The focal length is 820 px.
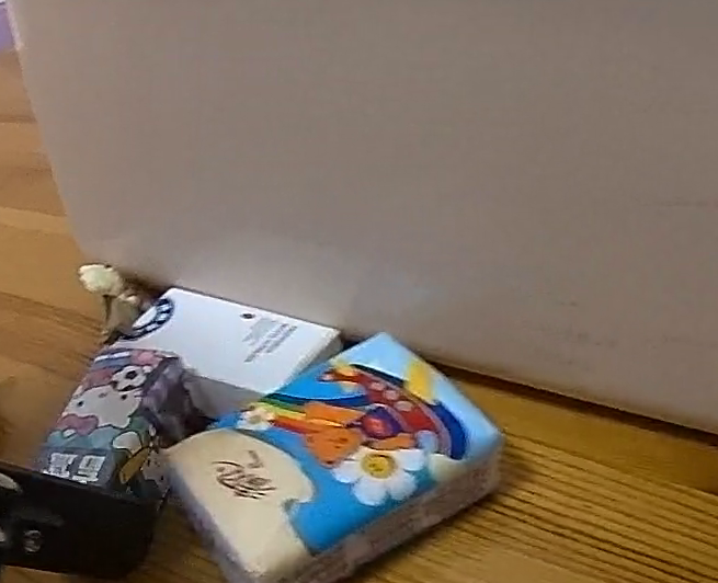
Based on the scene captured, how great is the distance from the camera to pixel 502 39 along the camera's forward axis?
15.1cm

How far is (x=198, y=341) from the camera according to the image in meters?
0.227

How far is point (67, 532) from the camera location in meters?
0.150

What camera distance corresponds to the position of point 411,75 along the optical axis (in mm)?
165

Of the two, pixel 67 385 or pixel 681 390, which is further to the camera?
pixel 67 385

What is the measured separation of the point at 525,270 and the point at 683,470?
66 millimetres

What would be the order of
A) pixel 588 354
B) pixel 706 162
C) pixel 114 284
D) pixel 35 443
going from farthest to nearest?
pixel 114 284, pixel 35 443, pixel 588 354, pixel 706 162

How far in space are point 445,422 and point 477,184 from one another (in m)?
0.053

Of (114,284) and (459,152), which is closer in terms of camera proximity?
(459,152)

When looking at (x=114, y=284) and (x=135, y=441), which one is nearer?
(x=135, y=441)

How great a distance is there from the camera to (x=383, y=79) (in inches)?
6.64

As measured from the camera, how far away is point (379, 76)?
0.169 metres

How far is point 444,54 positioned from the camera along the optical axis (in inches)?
6.25

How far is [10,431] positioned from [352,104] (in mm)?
137

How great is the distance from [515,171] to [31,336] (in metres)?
0.176

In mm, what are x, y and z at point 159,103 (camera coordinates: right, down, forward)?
(-52, -50, 205)

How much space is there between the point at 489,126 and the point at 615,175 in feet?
0.090

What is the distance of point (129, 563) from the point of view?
0.165 metres

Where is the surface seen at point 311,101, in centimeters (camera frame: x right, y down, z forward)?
(-1.2, -4.3, 18.2)

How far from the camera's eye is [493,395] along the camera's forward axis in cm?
21.5

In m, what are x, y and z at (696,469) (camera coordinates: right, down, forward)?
(0.085, 0.043, 0.190)

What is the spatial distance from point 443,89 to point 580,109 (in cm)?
2.8

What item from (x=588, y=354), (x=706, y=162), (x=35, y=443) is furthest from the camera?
(x=35, y=443)
